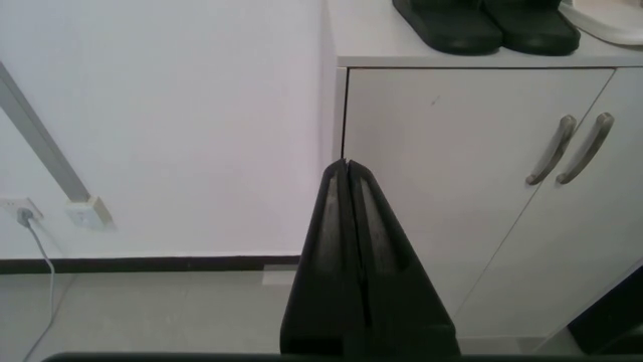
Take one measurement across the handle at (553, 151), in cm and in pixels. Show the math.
Actual size ~ 7.6 cm
Endpoints: (534, 184), (573, 118)
Size in pixels = sqrt((573 - 534)**2 + (184 - 118)**2) = 77 px
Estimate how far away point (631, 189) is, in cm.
37.3
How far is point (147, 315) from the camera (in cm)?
78.2
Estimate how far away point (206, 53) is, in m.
0.496
